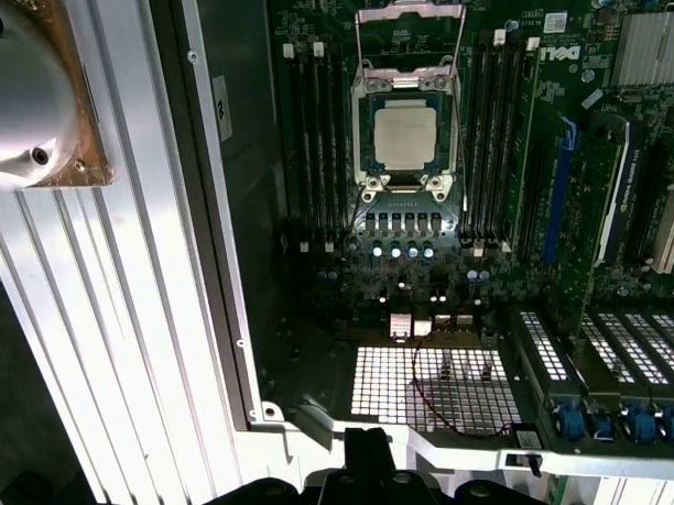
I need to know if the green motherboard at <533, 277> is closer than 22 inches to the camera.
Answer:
Yes
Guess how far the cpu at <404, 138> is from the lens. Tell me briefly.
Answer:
The camera depth at the cpu at <404, 138> is 12.3 inches.
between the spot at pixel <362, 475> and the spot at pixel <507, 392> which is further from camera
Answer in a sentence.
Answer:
Comparing how far the spot at pixel <362, 475> and the spot at pixel <507, 392> are from the camera, the farther is the spot at pixel <507, 392>.
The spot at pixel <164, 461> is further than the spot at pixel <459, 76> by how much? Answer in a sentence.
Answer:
The offset in depth of the spot at pixel <164, 461> relative to the spot at pixel <459, 76> is 9.8 inches.
